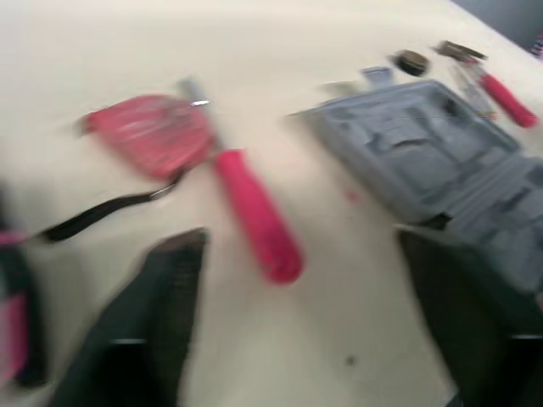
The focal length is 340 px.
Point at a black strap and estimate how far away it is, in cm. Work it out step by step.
Position in the image: (61, 232)
Edge pixels: (43, 238), (182, 178)
Apparent size = sqrt((182 - 43)**2 + (238 - 178)**2) = 151 px
Physical size ~ 7.1 cm
Depth = focal length * physical size / apparent size = 340 * 7.1 / 151 = 16.0 cm
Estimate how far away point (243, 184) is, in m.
0.18
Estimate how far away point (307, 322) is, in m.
0.15
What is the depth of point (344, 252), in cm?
18.9
